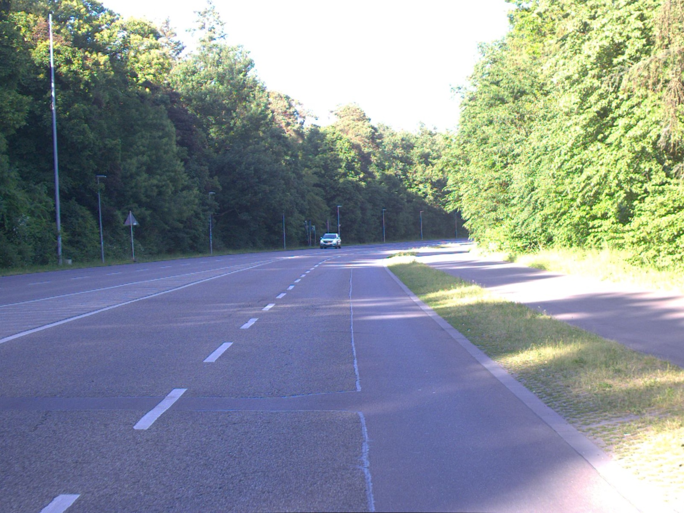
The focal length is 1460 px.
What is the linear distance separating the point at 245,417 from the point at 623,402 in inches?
137

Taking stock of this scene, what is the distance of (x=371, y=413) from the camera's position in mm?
12855

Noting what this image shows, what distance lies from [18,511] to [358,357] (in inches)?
405

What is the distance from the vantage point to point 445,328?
23991 mm

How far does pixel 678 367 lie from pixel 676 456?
605 centimetres

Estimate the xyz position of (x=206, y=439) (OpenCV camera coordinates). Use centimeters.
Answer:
(-102, 136, 1101)

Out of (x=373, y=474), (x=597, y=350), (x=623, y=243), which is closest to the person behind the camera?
(x=373, y=474)

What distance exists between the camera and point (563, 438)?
11.3 meters

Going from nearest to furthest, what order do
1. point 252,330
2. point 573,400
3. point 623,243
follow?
point 573,400 → point 252,330 → point 623,243

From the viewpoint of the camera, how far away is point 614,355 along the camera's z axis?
17425 mm

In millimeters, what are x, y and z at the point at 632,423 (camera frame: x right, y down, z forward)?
(2393, 1364, 12063)

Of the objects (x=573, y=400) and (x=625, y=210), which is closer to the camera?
(x=573, y=400)

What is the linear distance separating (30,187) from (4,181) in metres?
5.33

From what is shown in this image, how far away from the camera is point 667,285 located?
3613cm

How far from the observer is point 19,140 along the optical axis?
248 ft

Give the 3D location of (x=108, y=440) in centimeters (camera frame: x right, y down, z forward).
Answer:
(-173, 135, 1089)

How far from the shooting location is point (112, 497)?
8.56 meters

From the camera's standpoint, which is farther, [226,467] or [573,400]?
[573,400]

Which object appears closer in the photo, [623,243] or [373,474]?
[373,474]

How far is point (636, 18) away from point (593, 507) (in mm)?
35281

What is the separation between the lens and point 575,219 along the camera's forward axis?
54.5 m

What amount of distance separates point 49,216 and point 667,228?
46489mm

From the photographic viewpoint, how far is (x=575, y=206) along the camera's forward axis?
54672 millimetres
